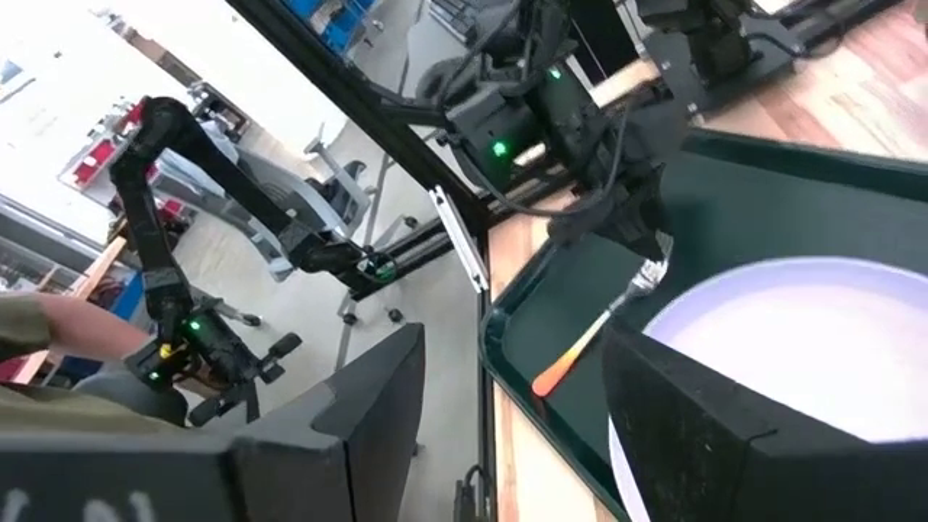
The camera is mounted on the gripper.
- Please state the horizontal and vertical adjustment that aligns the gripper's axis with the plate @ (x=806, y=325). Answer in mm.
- You'd move 250 millimetres to the right and 113 millimetres down.
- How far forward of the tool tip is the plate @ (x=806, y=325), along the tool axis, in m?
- Around 0.222 metres to go.
